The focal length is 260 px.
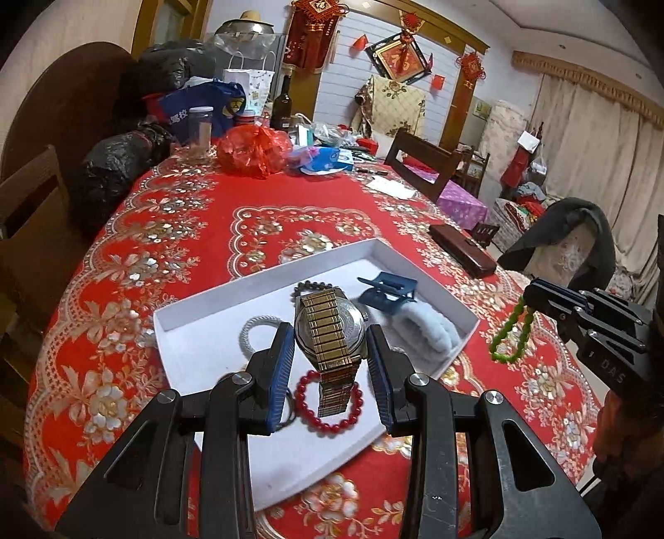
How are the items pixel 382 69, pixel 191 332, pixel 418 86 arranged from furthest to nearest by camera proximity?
pixel 418 86 > pixel 382 69 > pixel 191 332

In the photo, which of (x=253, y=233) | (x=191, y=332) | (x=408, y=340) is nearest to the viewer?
(x=191, y=332)

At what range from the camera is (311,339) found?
117 millimetres

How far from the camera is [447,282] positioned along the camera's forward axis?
407 mm

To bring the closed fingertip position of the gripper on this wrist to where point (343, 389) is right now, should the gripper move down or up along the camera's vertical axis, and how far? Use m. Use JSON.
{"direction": "down", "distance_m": 0.026}

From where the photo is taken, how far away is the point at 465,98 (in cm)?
256.1

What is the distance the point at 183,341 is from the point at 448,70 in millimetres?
3766

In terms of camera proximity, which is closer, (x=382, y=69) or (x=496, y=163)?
(x=382, y=69)

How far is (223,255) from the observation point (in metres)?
0.36

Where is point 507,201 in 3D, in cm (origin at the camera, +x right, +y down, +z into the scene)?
(204.2, -79.5, 232.0)

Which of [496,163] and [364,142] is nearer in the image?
[364,142]

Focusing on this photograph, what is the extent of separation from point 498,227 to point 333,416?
183.4 centimetres

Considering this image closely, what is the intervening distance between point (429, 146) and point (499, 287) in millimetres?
656

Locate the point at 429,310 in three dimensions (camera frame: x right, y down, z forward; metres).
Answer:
(0.118, 0.045, 0.279)

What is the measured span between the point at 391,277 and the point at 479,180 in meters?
3.51

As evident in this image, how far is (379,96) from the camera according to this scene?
2323 mm

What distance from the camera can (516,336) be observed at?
0.33 meters

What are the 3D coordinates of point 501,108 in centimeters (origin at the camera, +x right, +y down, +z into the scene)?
(242.0, -226.7, 240.0)

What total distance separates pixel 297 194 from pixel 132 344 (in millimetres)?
465

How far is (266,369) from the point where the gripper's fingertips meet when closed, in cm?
4.9

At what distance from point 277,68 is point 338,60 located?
1074mm

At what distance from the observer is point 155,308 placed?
10.13 inches

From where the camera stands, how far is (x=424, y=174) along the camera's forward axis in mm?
2418

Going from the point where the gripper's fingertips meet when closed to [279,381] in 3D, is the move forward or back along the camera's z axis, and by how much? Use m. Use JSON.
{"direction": "back", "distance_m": 0.046}

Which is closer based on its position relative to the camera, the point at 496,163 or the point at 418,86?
the point at 418,86

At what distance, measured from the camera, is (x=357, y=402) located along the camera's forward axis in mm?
216

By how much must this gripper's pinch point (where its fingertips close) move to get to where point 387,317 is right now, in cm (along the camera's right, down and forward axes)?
(7.5, 2.4, 18.6)
